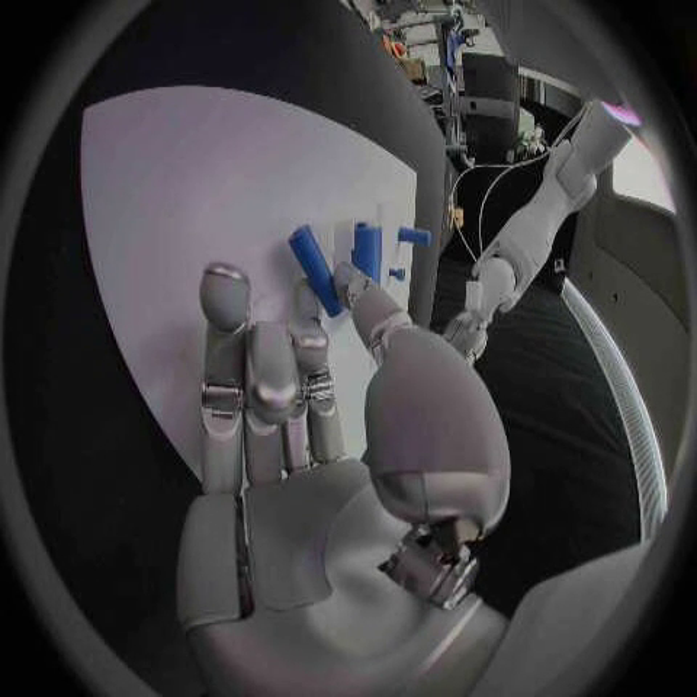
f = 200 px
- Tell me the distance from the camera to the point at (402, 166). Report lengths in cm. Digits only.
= 21.9
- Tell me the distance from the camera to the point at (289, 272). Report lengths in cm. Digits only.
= 11.7
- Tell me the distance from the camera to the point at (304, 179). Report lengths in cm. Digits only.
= 10.6
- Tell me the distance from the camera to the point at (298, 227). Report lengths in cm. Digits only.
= 11.3
